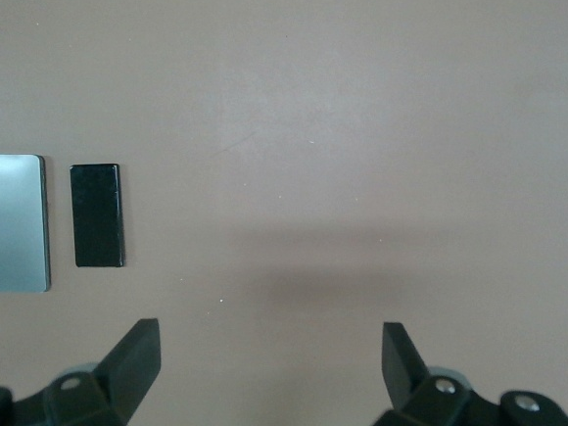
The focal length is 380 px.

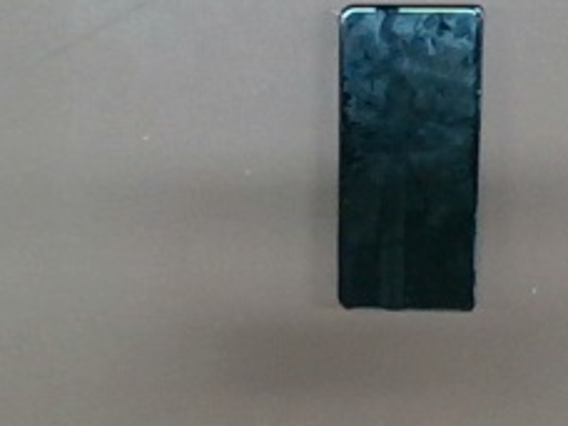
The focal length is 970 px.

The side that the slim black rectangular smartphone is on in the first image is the left.
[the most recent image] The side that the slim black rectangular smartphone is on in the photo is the right.
